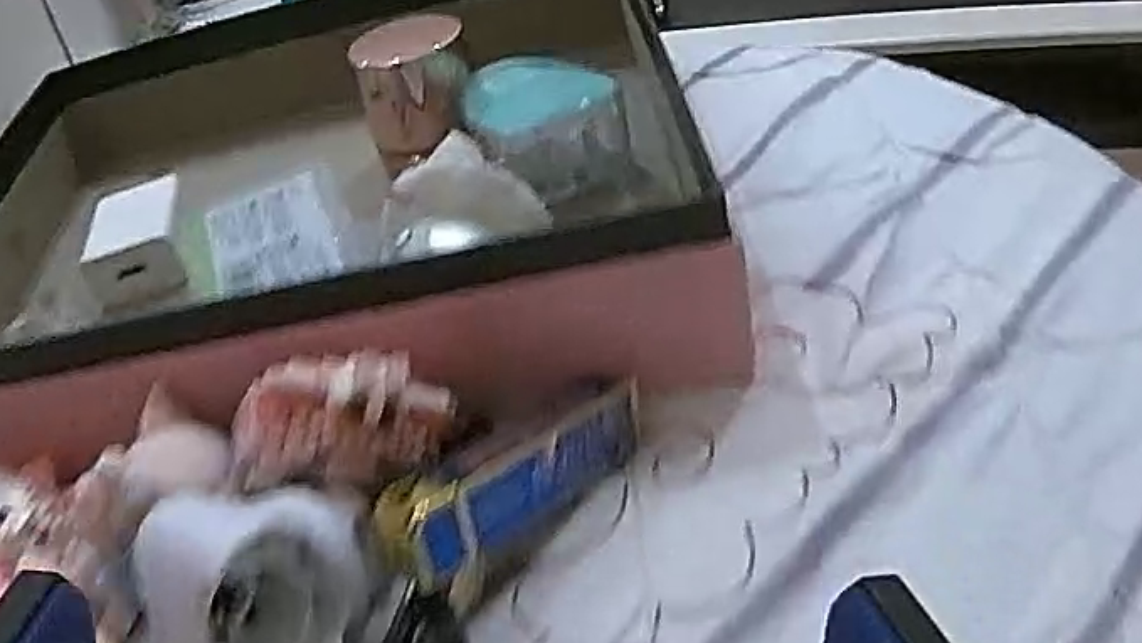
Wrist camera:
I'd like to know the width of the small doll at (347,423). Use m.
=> About 0.032 m across.
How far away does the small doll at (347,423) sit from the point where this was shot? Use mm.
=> I'd estimate 247 mm.
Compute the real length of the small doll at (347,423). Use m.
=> Roughly 0.056 m.
